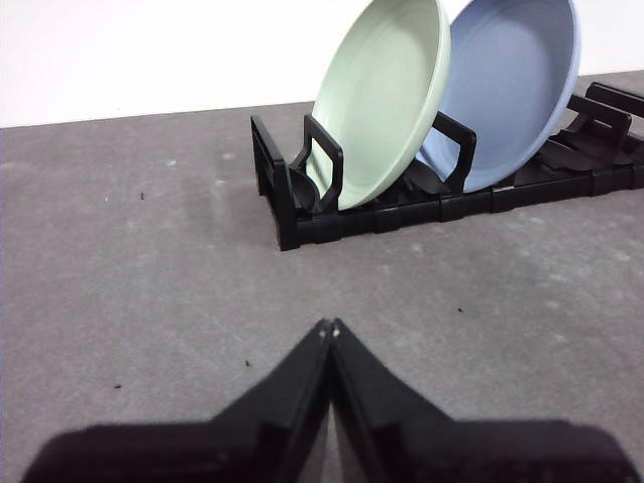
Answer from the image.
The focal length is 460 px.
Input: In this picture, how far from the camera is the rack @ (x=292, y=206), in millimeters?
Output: 364 millimeters
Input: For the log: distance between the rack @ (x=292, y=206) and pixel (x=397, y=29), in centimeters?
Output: 18.7 centimeters
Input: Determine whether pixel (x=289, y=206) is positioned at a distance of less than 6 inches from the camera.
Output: no
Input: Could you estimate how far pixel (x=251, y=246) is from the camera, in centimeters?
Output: 38.2 centimeters
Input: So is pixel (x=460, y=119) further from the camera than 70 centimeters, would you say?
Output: no
